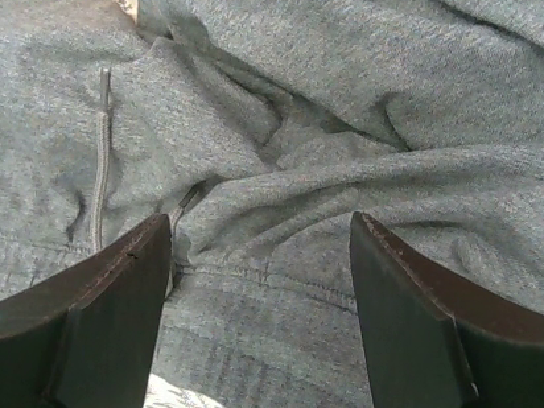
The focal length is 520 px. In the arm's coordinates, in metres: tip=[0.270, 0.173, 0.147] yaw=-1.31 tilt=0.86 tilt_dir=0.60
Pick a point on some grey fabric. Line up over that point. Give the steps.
Grey fabric: at (362, 42)
Where the gripper would land: (313, 197)
Error right in the image ≈ 0.018 m
Error up in the image ≈ 0.057 m
Image right, in the arm's axes = (cos(yaw), sin(yaw)) = (cos(-1.31), sin(-1.31)) = (0.258, -0.966)
Image up, in the arm's axes = (-sin(yaw), cos(yaw)) = (0.966, 0.258)
Move = error right × image right + error up × image up = 0.018 × (0.258, -0.966) + 0.057 × (0.966, 0.258) = (0.060, -0.003) m
Target = tip + move = (0.270, 0.173) + (0.060, -0.003) = (0.330, 0.170) m
Distance to move = √(0.060² + (-0.003)²) = 0.060 m
Lined up to begin with (within 0.02 m)? 0.060 ≥ 0.02, so no
